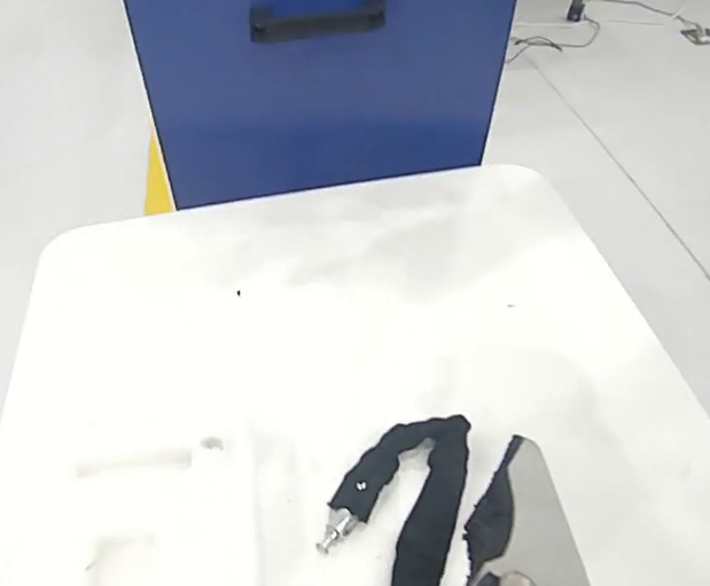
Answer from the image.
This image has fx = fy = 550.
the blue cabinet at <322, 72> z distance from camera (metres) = 0.683
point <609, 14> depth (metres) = 2.598
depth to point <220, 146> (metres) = 0.723
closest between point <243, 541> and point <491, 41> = point <243, 541>
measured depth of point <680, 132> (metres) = 1.979
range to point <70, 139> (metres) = 2.018
